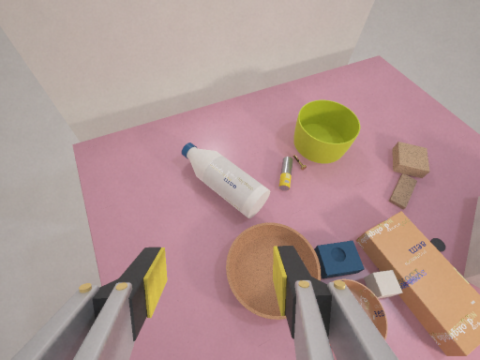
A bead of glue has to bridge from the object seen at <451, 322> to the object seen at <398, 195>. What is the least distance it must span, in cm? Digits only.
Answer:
3.8
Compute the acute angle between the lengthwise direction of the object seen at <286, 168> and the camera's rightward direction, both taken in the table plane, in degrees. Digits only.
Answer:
78
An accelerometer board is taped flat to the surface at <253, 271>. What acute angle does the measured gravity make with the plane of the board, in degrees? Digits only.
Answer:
90
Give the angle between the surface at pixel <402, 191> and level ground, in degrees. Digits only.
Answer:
0
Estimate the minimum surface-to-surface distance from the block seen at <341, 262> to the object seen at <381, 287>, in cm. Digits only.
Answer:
1.0
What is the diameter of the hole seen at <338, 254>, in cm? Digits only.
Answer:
2.4
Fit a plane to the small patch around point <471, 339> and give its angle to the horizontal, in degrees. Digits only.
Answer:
0
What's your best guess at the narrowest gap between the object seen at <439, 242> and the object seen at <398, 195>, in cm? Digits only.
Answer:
6.6
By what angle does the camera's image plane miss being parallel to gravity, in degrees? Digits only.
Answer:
57
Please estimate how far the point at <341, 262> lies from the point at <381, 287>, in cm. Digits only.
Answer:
6.2
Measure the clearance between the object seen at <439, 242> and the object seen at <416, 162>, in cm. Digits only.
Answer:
13.1
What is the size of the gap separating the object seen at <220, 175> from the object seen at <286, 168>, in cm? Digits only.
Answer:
3.7
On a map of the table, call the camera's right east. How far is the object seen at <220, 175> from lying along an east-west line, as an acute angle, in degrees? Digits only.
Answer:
41
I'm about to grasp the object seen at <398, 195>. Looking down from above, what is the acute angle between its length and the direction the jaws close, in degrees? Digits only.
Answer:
53
